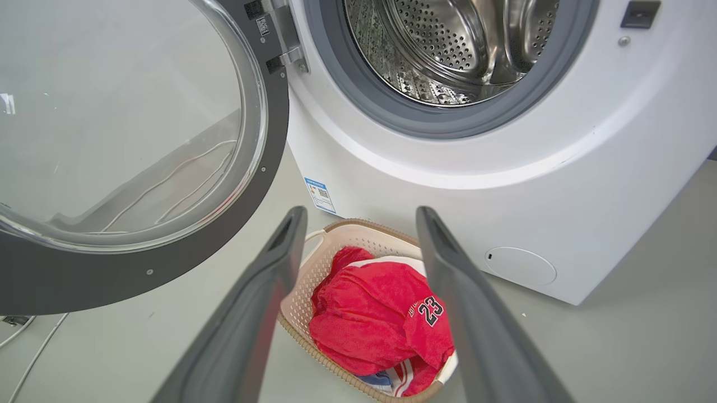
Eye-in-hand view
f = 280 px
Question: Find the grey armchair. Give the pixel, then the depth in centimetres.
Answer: not in view

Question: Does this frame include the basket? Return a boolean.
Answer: true

